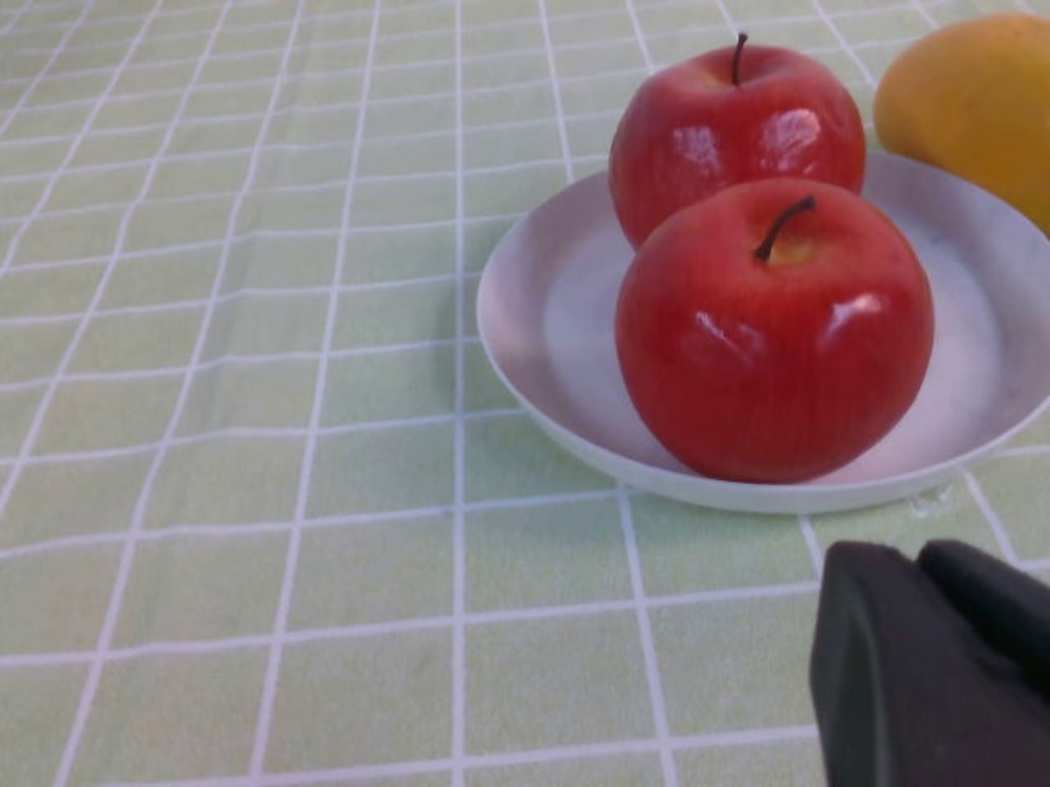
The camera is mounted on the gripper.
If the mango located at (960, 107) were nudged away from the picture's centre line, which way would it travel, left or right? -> right
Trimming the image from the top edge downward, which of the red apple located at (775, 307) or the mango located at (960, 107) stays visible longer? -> the red apple
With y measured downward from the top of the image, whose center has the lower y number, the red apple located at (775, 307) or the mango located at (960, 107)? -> the mango
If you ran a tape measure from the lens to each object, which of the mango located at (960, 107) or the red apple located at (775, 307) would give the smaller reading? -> the red apple
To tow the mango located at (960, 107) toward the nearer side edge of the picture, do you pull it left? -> no
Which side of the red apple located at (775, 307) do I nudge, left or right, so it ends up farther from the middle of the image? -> left
